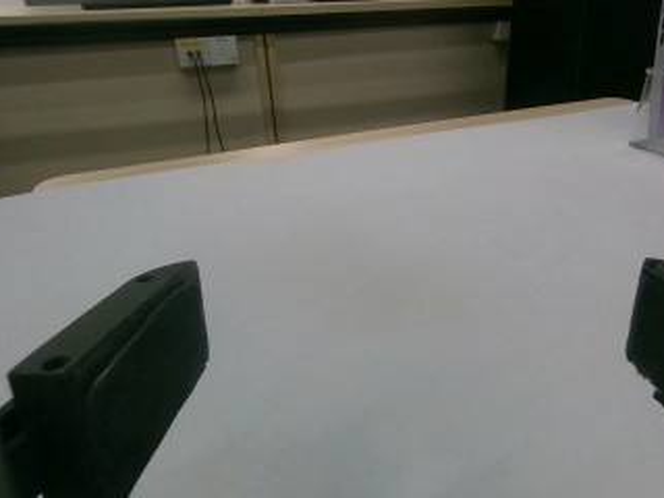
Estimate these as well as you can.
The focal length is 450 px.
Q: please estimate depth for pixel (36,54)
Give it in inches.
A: Around 48 inches.
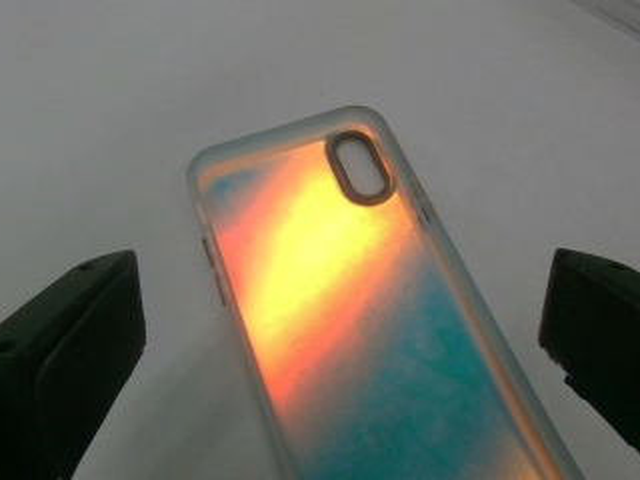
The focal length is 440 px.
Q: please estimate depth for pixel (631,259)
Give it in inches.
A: Around 6 inches.
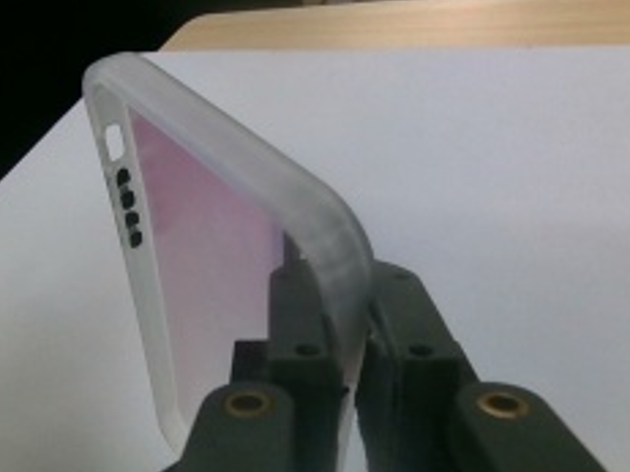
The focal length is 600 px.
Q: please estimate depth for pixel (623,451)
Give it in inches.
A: Around 8 inches.
